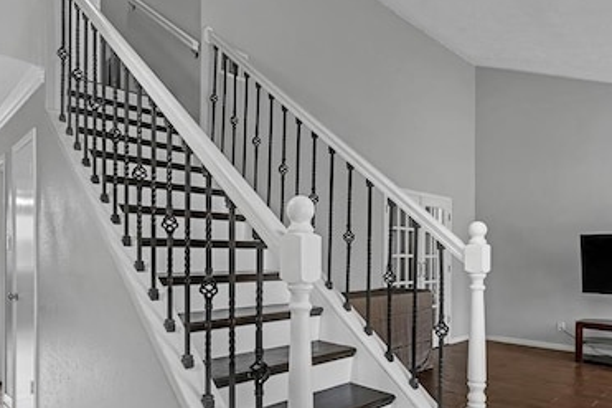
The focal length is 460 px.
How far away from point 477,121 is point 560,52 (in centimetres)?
191

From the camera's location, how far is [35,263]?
9.84 feet

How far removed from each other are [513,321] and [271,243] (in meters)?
5.97

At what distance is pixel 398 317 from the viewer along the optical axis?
4.03 m

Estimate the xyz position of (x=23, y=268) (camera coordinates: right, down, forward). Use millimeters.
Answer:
(-2089, 482, 3286)

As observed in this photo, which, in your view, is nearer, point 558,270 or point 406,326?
point 406,326

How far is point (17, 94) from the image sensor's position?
332 centimetres

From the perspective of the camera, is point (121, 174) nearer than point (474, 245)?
No

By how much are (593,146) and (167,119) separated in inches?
227

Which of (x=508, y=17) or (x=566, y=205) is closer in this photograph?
(x=508, y=17)

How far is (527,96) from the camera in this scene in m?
6.51

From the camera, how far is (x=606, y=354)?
217 inches

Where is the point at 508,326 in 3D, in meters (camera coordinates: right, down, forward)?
(2.77, 1.70, 6.34)

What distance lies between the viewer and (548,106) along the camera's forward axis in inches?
249

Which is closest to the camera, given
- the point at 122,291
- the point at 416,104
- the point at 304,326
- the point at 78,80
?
the point at 304,326

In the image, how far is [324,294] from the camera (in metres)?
2.48

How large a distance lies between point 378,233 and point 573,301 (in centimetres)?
286

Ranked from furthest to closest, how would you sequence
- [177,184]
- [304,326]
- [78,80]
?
[177,184] → [78,80] → [304,326]

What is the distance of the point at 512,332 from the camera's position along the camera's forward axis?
631 centimetres

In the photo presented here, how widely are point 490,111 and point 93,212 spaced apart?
595 centimetres

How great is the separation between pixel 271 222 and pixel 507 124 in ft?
20.0

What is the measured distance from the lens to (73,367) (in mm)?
2375

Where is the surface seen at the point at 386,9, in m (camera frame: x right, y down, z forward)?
(0.85, -2.06, 5.38)
